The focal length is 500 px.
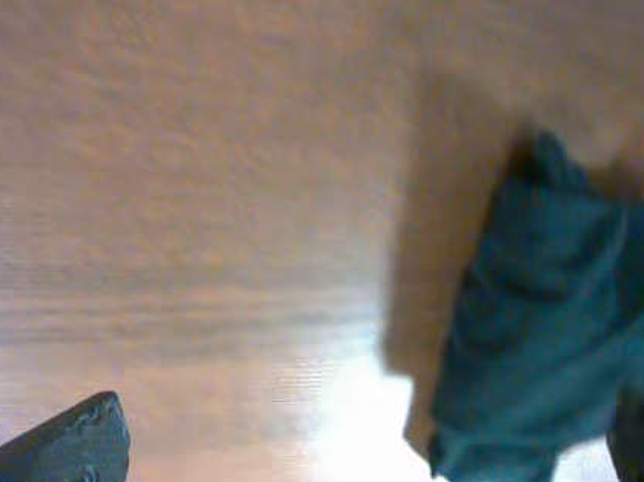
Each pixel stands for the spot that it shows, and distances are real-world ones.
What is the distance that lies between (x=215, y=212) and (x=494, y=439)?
178 mm

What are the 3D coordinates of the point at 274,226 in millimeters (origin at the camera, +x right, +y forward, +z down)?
(-21, 234, -7)

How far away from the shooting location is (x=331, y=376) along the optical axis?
0.259 metres

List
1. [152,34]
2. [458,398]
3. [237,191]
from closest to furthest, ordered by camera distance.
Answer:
[152,34] < [237,191] < [458,398]

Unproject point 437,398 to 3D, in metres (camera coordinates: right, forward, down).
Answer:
(0.061, 0.257, 0.083)

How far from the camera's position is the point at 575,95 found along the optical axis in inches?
10.44

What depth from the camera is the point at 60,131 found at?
20.3 cm

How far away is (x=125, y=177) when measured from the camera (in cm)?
21.3

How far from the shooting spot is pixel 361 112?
0.235 metres

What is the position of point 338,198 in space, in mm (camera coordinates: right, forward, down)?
(9, 240, -20)

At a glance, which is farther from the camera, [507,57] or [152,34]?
[507,57]

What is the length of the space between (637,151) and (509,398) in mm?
173

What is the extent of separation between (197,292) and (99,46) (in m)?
0.107

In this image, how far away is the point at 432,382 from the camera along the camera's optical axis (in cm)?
27.8

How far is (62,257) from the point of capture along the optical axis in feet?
0.698

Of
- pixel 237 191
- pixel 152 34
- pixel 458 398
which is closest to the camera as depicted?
pixel 152 34

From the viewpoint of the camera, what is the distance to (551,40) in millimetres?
254

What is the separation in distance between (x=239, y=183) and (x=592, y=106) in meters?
0.202

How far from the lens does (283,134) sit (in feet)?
0.744

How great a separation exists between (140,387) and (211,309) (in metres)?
0.047

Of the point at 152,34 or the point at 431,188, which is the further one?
the point at 431,188

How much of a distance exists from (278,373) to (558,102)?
0.683 feet

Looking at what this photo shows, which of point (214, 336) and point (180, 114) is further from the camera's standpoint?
point (214, 336)
